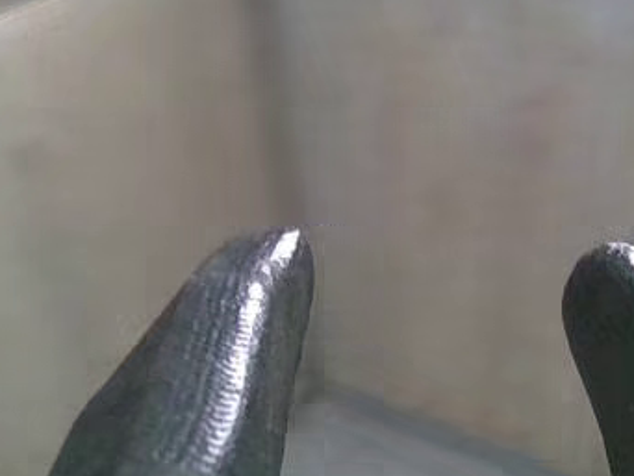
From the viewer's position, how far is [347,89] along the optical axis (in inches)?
29.96

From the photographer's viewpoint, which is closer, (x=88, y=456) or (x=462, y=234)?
(x=88, y=456)

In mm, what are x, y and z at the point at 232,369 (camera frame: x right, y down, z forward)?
(-7, 11, 68)

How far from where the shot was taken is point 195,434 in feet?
0.20

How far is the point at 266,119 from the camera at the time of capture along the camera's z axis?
32.64 inches

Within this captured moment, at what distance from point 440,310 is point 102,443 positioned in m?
0.83

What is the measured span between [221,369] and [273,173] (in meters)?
0.81

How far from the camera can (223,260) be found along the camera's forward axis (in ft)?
0.28

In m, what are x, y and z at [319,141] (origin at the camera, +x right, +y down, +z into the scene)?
(0.005, -0.104, 0.815)

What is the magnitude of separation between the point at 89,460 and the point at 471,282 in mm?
785

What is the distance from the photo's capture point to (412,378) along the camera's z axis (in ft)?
3.22

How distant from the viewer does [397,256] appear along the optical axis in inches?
33.63

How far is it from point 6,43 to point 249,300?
0.58 meters

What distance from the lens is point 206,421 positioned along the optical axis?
6.3 centimetres

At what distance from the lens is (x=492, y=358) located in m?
0.88

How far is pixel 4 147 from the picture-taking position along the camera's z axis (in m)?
0.61

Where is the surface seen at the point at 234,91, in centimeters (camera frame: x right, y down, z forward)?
(-8.8, -15.9, 82.5)
